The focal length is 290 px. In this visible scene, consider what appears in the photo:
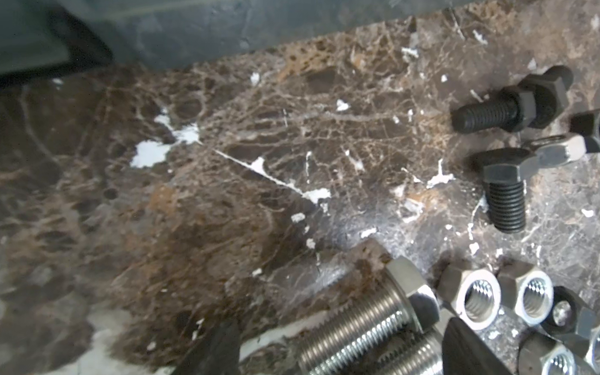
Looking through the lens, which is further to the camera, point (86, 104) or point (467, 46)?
point (467, 46)

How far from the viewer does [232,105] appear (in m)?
0.102

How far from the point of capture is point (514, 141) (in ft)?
0.431

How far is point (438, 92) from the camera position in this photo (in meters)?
0.121

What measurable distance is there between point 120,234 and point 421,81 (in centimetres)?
12.3

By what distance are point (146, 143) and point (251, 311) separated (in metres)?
0.063

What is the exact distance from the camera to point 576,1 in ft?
0.456

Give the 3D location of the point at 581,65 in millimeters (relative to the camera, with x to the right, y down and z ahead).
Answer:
(161, -65, 141)

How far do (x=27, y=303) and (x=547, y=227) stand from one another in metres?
0.212

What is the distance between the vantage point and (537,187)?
136 mm

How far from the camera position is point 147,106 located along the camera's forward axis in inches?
3.82

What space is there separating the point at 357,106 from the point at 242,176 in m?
0.051

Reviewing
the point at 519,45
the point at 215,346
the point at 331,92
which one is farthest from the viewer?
the point at 519,45

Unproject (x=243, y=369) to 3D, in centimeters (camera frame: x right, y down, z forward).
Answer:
(-1.9, 5.9, 10.7)

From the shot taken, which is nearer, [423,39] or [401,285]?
[401,285]

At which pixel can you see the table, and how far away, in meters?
[241,182], 0.104 meters

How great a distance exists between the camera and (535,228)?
0.448 feet

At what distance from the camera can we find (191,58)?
0.094 metres
